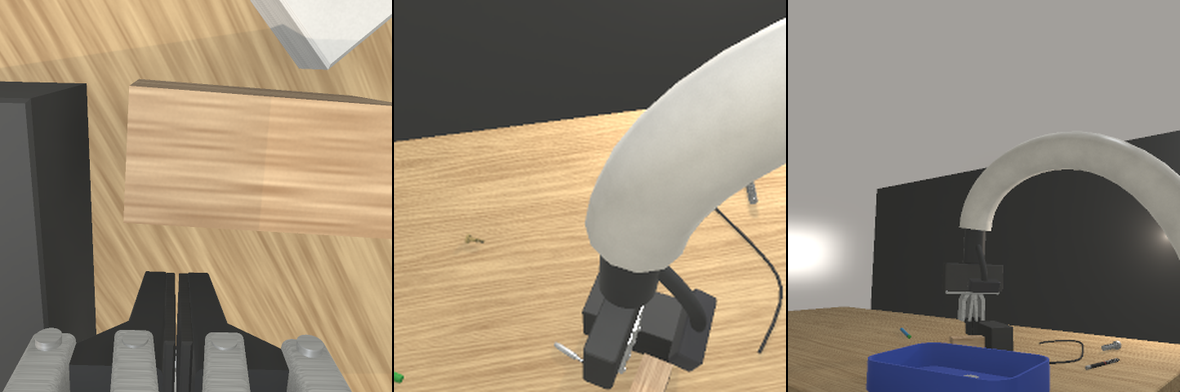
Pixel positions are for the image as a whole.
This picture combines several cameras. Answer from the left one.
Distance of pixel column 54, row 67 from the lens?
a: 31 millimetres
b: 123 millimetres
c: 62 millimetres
b
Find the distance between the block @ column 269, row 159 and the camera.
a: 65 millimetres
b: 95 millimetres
b
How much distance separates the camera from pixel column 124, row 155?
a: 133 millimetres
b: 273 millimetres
a
